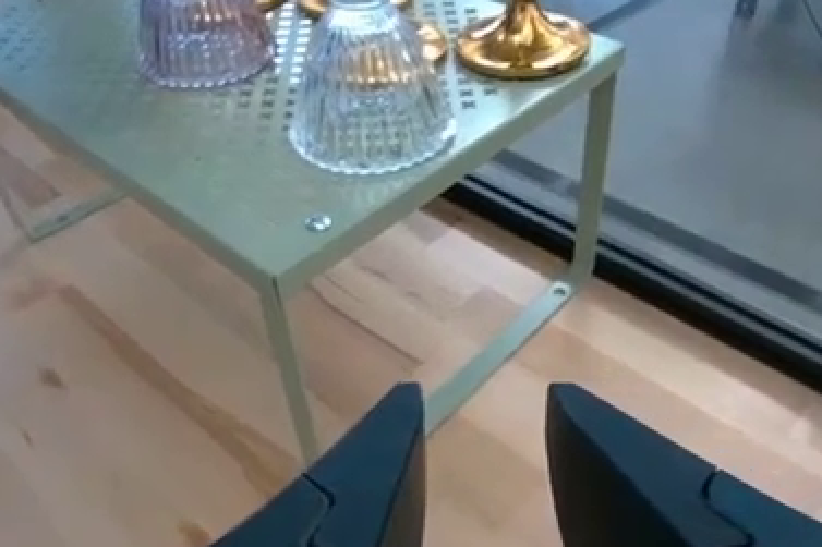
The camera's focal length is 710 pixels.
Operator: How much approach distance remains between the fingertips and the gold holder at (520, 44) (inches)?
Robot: About 10.2 in, forward only.
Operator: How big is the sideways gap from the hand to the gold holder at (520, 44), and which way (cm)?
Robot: Roughly 3.0 cm right.
